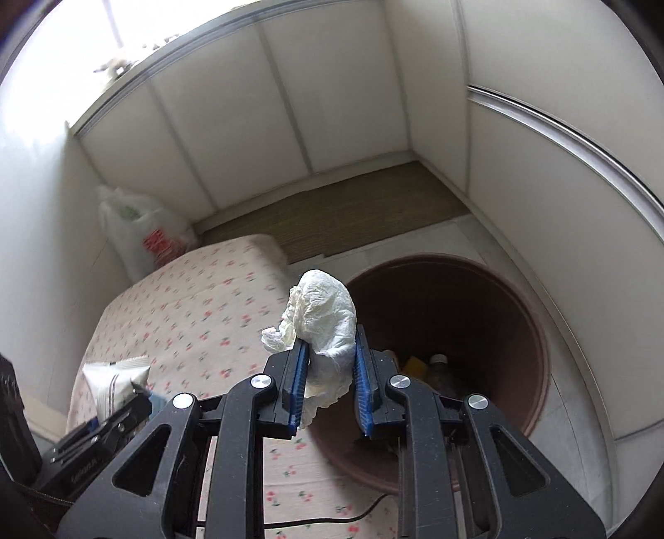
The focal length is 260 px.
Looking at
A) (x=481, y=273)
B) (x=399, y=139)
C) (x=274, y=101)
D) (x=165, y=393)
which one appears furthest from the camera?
(x=399, y=139)

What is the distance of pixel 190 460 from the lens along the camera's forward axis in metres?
0.05

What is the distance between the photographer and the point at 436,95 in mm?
542

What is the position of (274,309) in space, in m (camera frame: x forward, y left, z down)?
(0.337, 0.077, 0.052)

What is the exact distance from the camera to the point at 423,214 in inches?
29.69

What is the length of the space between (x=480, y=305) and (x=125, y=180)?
3.807 feet

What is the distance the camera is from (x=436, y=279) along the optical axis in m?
0.30

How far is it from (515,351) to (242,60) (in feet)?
3.13

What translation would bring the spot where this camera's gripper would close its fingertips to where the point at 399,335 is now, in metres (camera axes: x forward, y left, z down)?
(0.267, -0.109, 0.067)

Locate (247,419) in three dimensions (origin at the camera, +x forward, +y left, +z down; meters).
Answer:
(0.059, 0.023, 0.041)

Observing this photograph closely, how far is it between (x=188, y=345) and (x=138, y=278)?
0.69 m

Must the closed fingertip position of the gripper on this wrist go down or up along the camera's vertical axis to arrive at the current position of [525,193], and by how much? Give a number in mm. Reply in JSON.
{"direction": "up", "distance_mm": 189}

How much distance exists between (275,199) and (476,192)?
731mm

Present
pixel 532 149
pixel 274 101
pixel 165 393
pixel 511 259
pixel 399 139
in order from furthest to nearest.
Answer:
pixel 399 139, pixel 274 101, pixel 511 259, pixel 532 149, pixel 165 393

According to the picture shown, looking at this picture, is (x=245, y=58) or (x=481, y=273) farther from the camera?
(x=245, y=58)

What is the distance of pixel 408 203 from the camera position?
0.81 m

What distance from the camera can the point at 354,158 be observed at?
35.65 inches

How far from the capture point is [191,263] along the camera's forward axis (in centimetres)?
45.8

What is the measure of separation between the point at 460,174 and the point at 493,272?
1.652 ft

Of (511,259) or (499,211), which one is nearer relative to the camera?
(499,211)

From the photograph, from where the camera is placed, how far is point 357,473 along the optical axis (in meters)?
0.16

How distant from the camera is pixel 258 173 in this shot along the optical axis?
2.866ft

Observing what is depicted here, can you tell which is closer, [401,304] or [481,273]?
[481,273]

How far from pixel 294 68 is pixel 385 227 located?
1.966ft

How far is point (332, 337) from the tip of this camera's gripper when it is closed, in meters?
0.02

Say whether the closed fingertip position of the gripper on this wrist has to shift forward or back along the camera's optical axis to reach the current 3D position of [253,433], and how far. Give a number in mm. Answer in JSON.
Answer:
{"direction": "back", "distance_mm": 74}

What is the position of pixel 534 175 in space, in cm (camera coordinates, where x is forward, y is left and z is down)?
(33.3, -37.0, -17.4)
